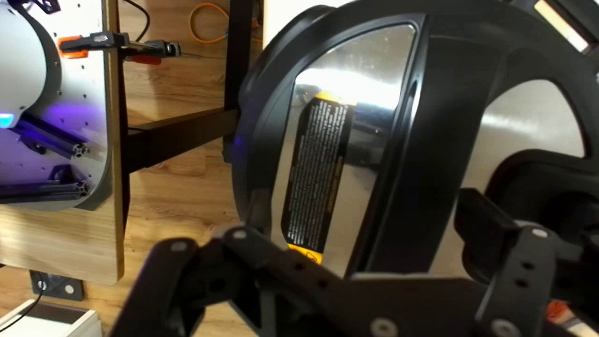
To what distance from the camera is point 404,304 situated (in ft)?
0.286

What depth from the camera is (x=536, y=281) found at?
8.7cm

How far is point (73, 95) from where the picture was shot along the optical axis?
50.2 cm

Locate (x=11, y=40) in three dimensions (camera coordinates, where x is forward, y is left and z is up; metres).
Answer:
(0.456, 0.385, 0.171)

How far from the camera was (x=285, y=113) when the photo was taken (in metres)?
0.236

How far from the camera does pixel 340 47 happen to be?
21.4cm

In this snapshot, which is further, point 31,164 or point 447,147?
point 31,164

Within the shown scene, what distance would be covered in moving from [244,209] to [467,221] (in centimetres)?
16.9

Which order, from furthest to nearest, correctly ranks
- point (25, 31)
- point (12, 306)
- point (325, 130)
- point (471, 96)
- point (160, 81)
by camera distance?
point (12, 306), point (160, 81), point (25, 31), point (325, 130), point (471, 96)

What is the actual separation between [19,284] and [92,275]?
5.788ft

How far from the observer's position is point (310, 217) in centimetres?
25.1

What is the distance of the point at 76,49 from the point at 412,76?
46.8 centimetres

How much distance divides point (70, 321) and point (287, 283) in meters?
2.178

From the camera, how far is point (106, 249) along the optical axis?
582mm

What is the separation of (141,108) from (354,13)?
1415 mm

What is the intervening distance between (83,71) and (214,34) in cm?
90.3

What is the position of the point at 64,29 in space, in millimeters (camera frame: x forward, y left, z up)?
(473, 326, 193)

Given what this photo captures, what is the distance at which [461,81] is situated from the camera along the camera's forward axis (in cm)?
17.6

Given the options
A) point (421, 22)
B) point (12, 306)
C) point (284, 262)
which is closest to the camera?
point (284, 262)

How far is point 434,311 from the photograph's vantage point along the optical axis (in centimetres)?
8.5

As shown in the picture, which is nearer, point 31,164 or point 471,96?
point 471,96

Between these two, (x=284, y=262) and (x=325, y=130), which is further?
(x=325, y=130)

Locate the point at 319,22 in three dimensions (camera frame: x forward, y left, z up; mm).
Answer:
(224, -12, 96)
